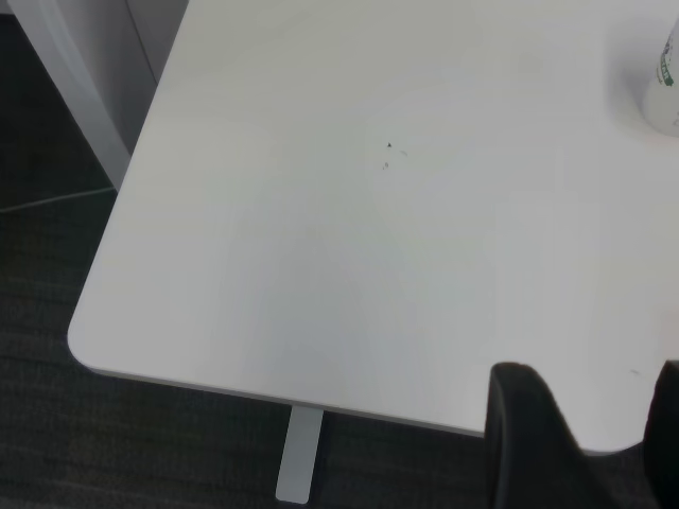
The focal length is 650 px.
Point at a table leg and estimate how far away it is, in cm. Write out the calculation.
Pixel: (295, 472)
Endpoints: (283, 452), (315, 457)
Apparent size = sqrt((315 - 283)^2 + (457 - 452)^2) = 32 px
Real size: about 6.6 cm
Depth = focal length * real size / apparent size = 650 * 6.6 / 32 = 134.1 cm
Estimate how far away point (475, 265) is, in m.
0.522
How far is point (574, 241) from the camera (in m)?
0.531
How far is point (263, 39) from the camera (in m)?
0.628
